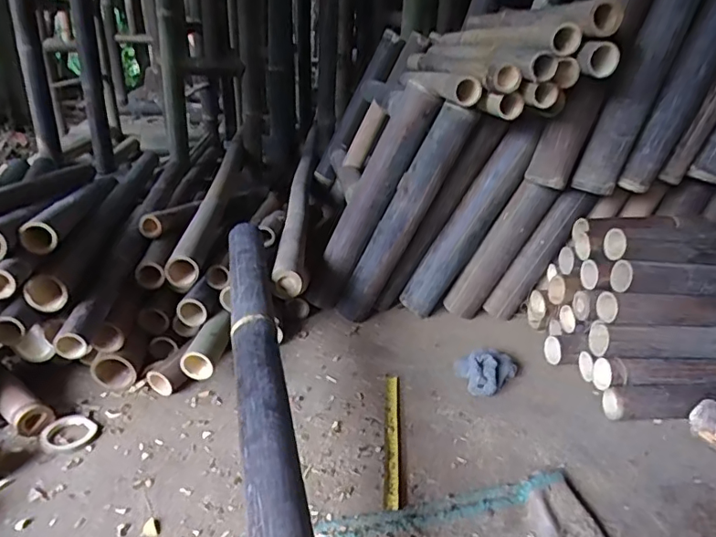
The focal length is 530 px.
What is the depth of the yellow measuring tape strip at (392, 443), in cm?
85.5
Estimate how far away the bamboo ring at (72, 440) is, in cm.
82.2
